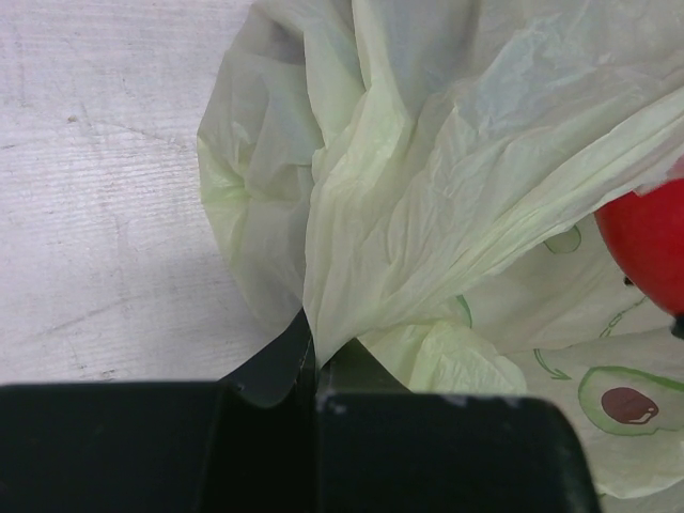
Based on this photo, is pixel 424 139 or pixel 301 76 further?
pixel 301 76

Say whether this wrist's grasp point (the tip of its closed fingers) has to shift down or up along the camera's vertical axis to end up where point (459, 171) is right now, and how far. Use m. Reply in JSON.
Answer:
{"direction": "up", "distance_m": 0.042}

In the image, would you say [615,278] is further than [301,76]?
Yes

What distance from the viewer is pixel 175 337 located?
0.227 m

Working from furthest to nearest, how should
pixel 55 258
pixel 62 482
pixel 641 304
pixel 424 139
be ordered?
pixel 641 304
pixel 55 258
pixel 424 139
pixel 62 482

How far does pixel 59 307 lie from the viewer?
0.680 ft

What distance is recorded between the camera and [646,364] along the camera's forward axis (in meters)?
0.219

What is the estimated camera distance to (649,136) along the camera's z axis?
0.109m

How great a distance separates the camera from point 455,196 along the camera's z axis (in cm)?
11.5

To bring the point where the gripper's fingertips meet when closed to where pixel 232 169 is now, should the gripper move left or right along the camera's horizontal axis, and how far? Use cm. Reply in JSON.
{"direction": "left", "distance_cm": 4.8}

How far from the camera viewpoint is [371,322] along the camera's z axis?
108 mm

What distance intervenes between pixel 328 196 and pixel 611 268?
204mm

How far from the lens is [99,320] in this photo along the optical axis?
21.4 cm

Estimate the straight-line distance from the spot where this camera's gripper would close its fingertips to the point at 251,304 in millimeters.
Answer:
92

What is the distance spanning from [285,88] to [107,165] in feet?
0.329

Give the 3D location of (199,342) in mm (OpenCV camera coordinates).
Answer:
(-77, 45, 231)

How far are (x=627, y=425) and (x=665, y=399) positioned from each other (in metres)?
0.024

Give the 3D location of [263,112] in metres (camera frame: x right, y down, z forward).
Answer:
(-0.035, -0.068, 0.192)

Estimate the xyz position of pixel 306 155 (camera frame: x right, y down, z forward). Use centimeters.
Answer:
(-1.4, -4.4, 17.5)

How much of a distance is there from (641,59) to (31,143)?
9.84 inches

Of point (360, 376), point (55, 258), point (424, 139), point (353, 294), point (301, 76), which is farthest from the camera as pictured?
point (55, 258)

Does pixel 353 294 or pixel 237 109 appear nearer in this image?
pixel 353 294

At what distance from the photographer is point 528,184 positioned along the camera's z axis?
113 mm

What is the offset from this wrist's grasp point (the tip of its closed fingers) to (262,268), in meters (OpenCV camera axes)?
(-0.034, -0.013, 0.061)

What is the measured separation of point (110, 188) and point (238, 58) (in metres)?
0.093

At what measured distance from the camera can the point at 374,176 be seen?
0.435 feet

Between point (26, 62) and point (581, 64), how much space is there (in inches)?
9.24
